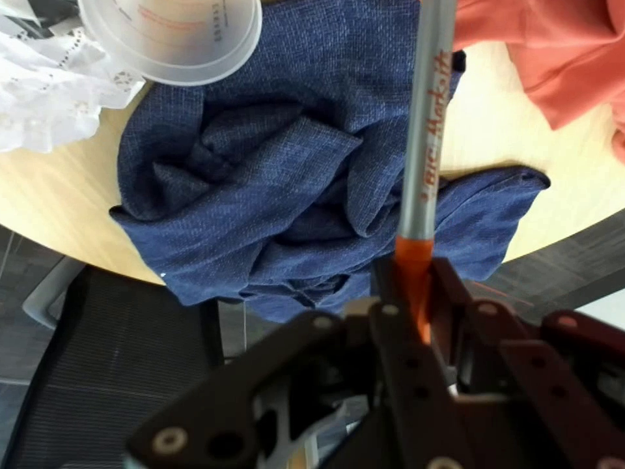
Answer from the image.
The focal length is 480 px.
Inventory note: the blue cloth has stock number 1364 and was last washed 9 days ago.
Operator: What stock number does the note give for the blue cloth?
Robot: 1364
Operator: Is the cup near (176, 38) nearer to the camera than the pen near (426, 137), or the other way round?
Robot: pen
Operator: I'd like to know the distance between the pen near (426, 137) and the cup near (176, 38). (in centimetres) Digits only.
Robot: 21.6
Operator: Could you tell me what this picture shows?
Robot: A black gripper holds a marker with a grey and orange body above a light wooden table with crumpled cloths, a translucent plastic container and a lacy white item on it.
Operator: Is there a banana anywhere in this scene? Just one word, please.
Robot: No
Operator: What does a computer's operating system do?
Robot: It manages the computer's hardware and lets other programs run on it.
Operator: Who is nearer to the camera, the point at (152, 412) or the point at (37, 175)?
Robot: point at (37, 175)
